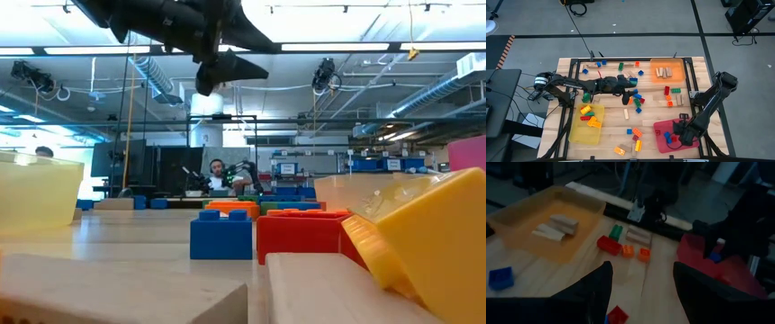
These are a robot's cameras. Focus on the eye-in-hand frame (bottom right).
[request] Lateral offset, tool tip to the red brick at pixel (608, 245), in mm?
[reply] 74 millimetres left
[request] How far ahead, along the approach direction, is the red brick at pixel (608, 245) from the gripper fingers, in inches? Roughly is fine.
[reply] 11 inches
